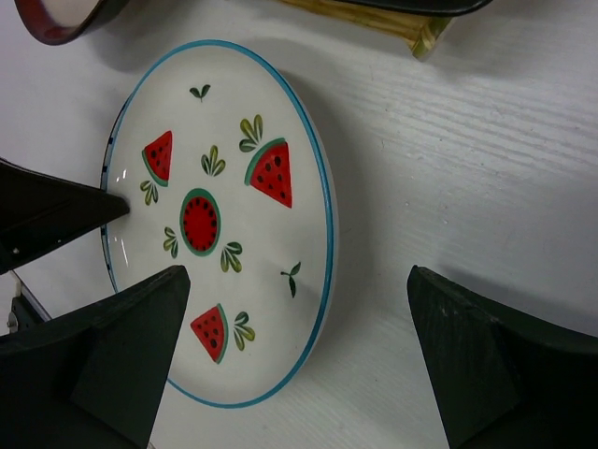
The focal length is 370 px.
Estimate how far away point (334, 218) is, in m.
0.167
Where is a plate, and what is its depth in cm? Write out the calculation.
Pixel: (217, 158)
Edges: (219, 41), (219, 406)
Size in the image = 406 - 41 = 365 px
Physical size ~ 20.5 cm
Depth = focal length * physical size / size in the image = 370 * 20.5 / 365 = 20.8 cm
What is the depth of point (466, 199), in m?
0.156
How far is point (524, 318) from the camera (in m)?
0.089
